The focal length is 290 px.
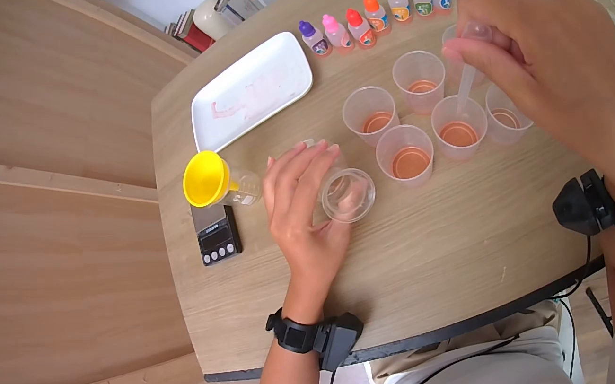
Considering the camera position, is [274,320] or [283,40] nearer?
[274,320]

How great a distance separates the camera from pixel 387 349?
0.944 ft

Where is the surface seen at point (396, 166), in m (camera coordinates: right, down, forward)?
(0.099, -0.029, 0.314)

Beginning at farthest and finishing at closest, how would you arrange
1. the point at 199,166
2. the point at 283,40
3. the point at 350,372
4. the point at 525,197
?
the point at 350,372 > the point at 283,40 > the point at 199,166 > the point at 525,197

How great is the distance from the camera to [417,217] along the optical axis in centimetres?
30.0

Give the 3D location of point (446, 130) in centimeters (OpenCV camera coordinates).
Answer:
(15.3, -7.2, 29.5)

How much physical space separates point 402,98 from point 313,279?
0.230 meters

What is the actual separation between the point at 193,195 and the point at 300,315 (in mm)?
182

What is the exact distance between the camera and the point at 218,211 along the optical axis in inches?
15.86

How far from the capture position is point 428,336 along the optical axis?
0.271m

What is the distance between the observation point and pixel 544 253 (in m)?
0.229

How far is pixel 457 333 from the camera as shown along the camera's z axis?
0.259 m

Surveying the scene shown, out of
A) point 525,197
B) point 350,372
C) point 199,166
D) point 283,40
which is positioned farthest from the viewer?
point 350,372

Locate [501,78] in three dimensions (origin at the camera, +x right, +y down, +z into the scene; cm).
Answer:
(8.7, -5.5, 10.4)

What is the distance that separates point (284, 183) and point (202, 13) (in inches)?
55.86

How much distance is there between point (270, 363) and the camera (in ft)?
0.963

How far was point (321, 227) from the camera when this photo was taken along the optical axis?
25.3 centimetres

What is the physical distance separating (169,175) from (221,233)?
0.188m

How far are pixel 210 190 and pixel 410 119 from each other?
0.243 m

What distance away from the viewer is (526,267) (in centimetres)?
23.5

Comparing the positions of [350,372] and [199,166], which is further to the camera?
[350,372]

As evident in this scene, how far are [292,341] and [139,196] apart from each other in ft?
1.939
